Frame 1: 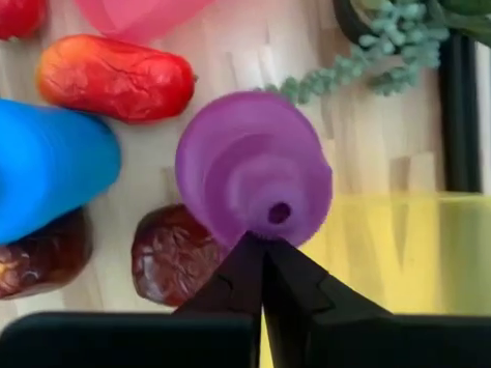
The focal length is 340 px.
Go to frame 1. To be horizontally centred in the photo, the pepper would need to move right.
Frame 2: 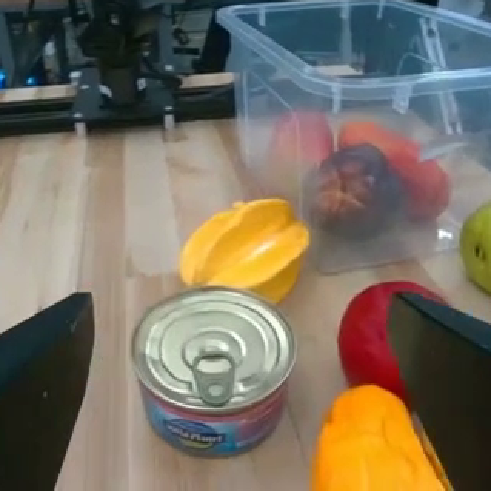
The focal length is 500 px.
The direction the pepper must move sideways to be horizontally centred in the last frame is left.
